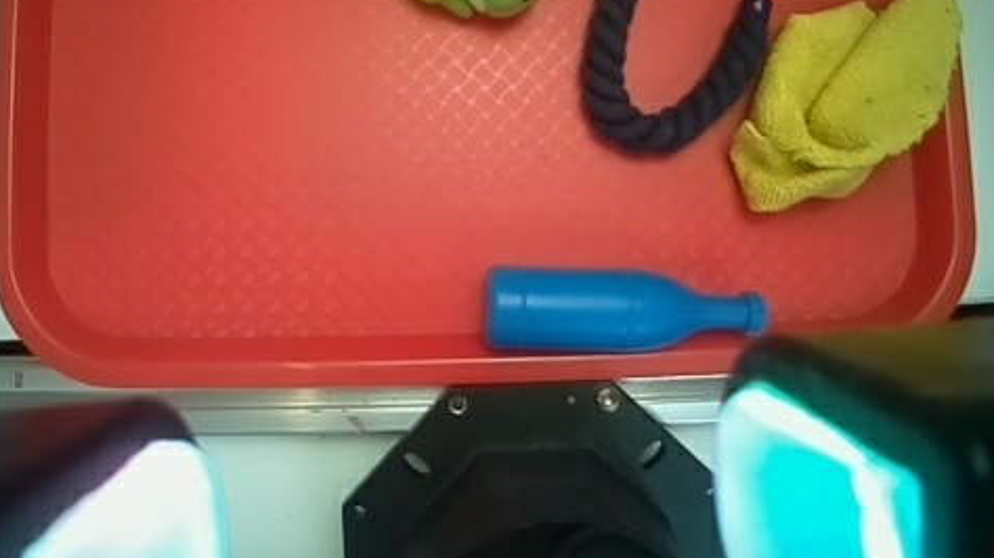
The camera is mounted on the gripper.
Is the blue bottle seen at (613, 309) too wide to be grasped by fingers that can open only to 7 centimetres?
Nope.
So if the blue bottle seen at (613, 309) were to go to where the yellow cloth seen at (850, 89) is, what's that move in the camera's left/right, up/down and forward/back? Use centimeters. Positive means right and down and forward.
10.2, -8.7, 1.6
In terms of the image's left and right, which way does the red tray seen at (219, 189) go to reach the yellow cloth seen at (850, 89)?
right
Down or up in the picture: which way must the blue bottle seen at (613, 309) go to end up at the red tray seen at (219, 189)?
up
